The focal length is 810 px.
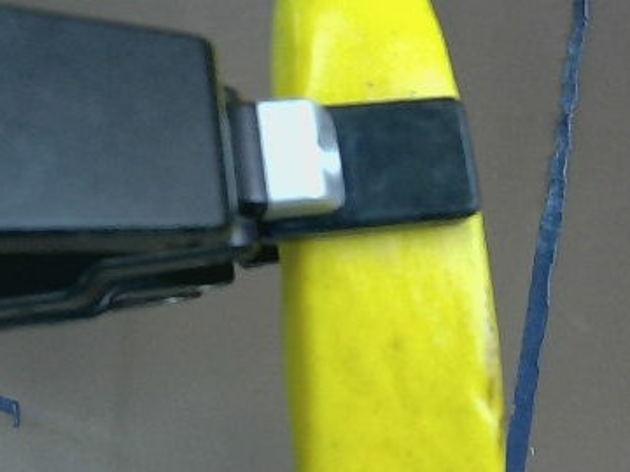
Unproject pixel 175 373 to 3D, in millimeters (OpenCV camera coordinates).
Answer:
(-82, 80, 480)

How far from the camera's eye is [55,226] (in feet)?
0.334

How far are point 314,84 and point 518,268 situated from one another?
257 mm

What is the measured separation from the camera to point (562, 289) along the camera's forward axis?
0.370m

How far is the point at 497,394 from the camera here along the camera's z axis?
0.468 feet

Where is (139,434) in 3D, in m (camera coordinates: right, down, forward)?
(-0.106, 0.119, 0.495)

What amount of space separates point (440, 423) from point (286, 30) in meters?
0.077

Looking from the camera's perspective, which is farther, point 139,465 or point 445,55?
point 139,465

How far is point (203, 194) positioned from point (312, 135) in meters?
0.025

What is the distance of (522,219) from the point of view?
37.7 cm

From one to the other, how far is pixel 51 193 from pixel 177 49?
1.17 inches

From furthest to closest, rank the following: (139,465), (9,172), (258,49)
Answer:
1. (139,465)
2. (258,49)
3. (9,172)

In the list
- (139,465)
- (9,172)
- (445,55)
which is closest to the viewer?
(9,172)

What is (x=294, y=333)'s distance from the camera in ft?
0.477

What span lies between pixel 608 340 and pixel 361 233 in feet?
0.847

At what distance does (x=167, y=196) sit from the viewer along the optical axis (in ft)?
0.365

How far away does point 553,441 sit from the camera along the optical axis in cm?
37.7

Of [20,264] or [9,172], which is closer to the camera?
[9,172]

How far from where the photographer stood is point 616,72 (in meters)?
0.354

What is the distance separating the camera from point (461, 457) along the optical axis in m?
0.141

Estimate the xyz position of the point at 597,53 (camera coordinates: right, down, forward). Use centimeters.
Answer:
(12.6, -8.2, 35.7)

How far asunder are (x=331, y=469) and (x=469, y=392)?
27 millimetres

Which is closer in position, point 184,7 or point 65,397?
point 184,7
